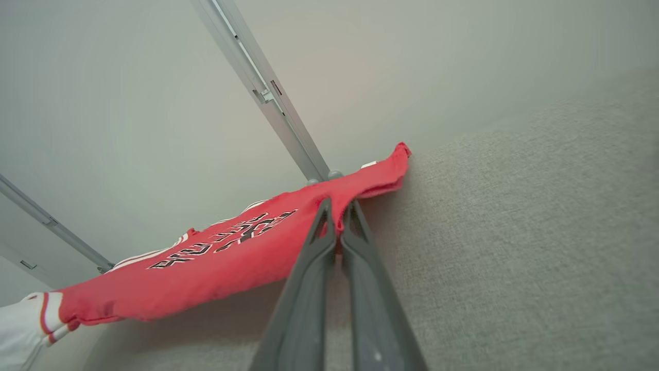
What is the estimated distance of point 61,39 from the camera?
0.55 meters

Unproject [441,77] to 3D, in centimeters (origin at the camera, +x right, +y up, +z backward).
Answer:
(23.5, 22.1, -52.3)

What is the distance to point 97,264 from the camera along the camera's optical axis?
3.292 ft

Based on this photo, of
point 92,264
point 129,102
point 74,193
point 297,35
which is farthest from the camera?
point 92,264

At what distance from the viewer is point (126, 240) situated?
3.061 ft

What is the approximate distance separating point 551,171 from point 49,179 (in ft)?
4.11

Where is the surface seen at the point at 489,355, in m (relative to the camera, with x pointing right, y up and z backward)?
(0.080, -0.086, -0.123)

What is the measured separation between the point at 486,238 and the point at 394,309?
5.82 inches

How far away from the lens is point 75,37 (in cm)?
54.6

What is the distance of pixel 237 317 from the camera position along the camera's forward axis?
224 mm

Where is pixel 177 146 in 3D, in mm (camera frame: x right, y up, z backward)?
(-410, 103, -683)

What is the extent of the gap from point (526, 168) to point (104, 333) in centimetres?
52.3

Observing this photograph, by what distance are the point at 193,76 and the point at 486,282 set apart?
2.176 ft

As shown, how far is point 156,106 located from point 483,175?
720 millimetres

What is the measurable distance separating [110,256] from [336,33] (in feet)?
3.92

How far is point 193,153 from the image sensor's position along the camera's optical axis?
691 mm

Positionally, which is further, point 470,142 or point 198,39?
point 198,39

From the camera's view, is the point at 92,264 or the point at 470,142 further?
the point at 92,264

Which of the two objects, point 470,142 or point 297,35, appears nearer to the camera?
point 470,142

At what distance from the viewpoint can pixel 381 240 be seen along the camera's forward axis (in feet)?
0.71

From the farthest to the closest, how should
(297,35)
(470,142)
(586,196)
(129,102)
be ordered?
1. (129,102)
2. (297,35)
3. (470,142)
4. (586,196)

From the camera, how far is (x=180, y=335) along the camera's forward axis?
242 millimetres

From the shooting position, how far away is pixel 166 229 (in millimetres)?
876
